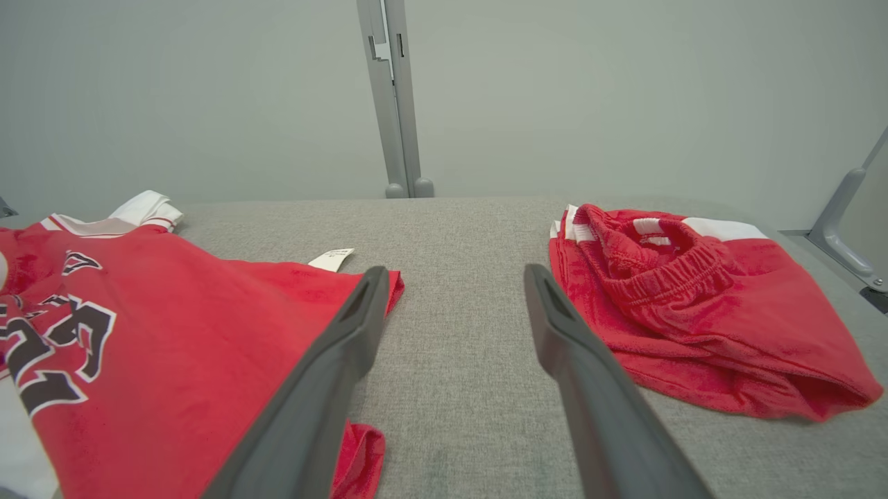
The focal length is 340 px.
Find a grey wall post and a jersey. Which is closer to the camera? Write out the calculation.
Grey wall post: at (388, 98), depth ≈ 60.4 cm
Jersey: at (181, 326), depth ≈ 19.4 cm
Depths: 19.4 < 60.4
Closer to the camera: jersey
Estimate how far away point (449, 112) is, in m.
0.63
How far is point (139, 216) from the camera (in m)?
0.34
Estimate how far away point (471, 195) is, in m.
0.73
